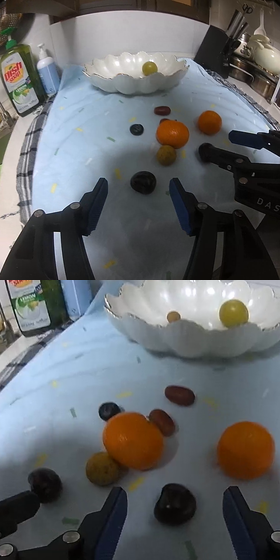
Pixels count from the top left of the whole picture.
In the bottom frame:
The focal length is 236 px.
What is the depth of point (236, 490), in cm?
11.0
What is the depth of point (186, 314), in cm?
39.5
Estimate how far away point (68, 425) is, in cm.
22.1
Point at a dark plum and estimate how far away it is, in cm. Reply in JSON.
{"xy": [174, 503], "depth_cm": 14.5}
